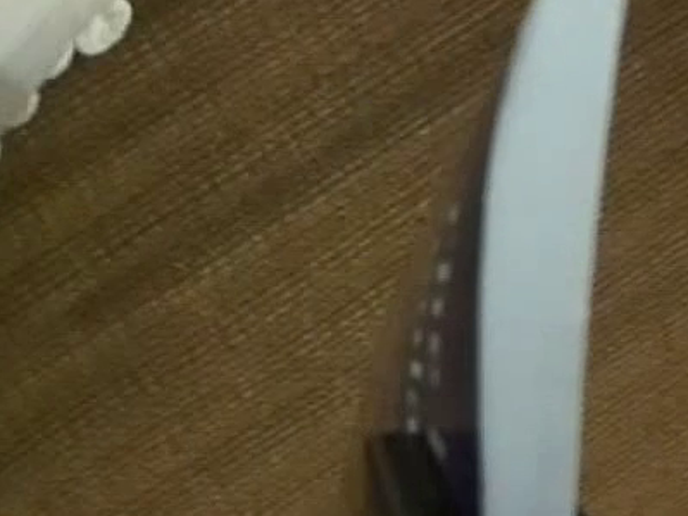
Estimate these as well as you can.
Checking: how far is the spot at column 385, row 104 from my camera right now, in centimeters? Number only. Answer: 45.2
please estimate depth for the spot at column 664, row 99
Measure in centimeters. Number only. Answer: 49.6
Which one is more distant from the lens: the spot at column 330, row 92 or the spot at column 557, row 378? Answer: spot at column 330, row 92
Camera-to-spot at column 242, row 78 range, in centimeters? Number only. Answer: 43.0
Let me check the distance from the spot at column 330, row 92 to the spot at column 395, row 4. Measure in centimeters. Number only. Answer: 3.7
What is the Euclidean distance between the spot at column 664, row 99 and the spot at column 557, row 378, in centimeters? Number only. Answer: 38.0
